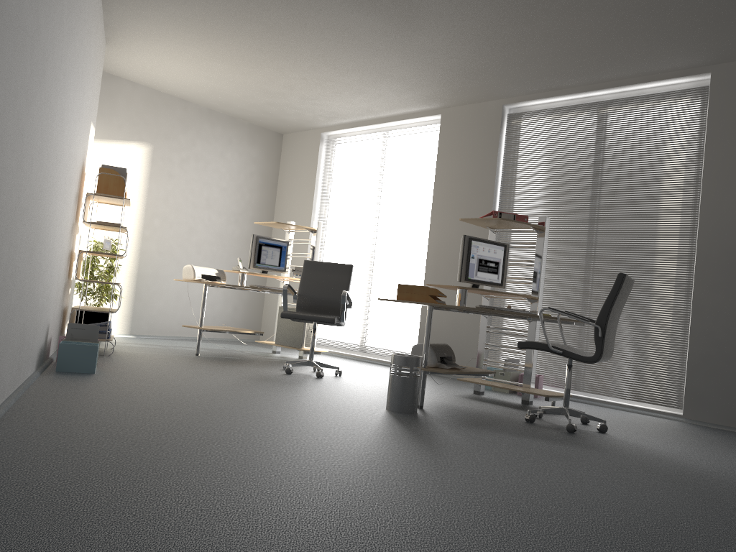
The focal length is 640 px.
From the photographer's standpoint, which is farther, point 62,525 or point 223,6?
point 223,6

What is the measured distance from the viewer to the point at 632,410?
5.48m

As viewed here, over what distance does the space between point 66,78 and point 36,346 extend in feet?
5.39

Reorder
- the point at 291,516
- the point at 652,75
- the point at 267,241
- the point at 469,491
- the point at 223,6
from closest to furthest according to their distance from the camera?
the point at 291,516, the point at 469,491, the point at 223,6, the point at 652,75, the point at 267,241

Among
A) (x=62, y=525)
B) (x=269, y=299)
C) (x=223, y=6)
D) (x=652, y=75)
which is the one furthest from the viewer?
(x=269, y=299)

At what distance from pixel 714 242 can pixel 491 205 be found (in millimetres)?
2170

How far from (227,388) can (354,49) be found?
331cm

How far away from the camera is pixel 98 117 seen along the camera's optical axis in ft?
23.6

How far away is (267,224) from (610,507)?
5.36 m

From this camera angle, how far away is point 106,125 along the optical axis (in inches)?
286

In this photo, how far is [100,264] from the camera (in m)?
7.30

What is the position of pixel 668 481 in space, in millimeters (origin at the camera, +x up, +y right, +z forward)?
(-959, 1397, 2968)

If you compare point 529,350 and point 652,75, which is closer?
point 529,350

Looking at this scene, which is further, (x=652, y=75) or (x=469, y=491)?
(x=652, y=75)

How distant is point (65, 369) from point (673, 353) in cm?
477

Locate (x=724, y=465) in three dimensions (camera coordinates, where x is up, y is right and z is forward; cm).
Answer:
(-105, 197, 353)

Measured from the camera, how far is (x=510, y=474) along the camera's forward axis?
278cm

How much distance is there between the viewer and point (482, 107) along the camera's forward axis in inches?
271

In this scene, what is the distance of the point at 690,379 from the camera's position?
17.1 feet

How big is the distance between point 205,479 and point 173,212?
620cm

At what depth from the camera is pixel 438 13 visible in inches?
195

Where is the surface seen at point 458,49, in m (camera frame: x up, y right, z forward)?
(1.99, 0.80, 5.60)

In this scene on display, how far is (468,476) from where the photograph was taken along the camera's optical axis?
2664 millimetres
